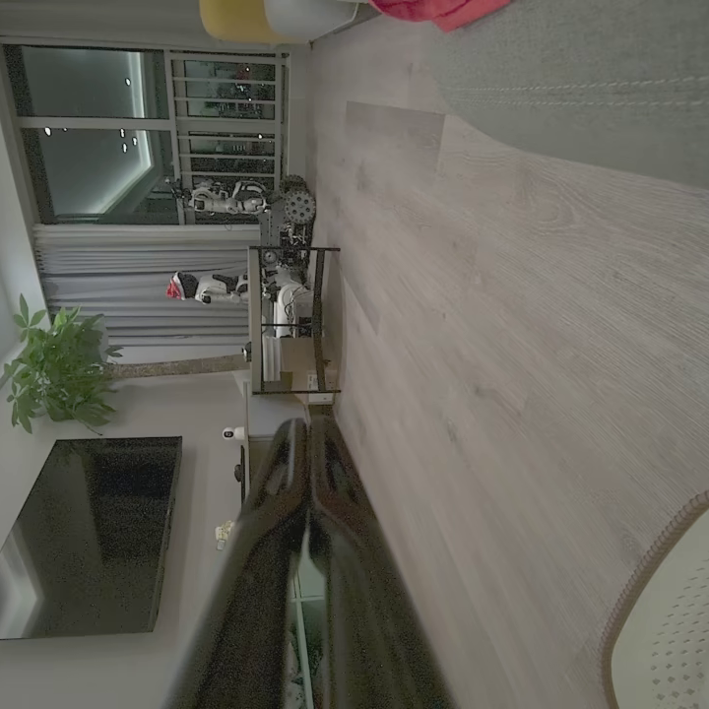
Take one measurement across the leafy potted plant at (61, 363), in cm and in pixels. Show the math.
True size ≈ 79.7 cm
Endpoints: (8, 363), (109, 364)
Size in pixels = √((109 − 8)² + (364 − 363)²) = 101 px
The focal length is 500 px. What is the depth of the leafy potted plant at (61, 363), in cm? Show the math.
Depth = focal length × true size / size in pixels = 500 × 79.7 / 101 = 394.6 cm
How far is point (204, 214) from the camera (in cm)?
419.5
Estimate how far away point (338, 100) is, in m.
2.451
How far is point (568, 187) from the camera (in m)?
0.745
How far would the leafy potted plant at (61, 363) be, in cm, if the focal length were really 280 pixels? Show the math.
Depth = focal length × true size / size in pixels = 280 × 79.7 / 101 = 221.0 cm
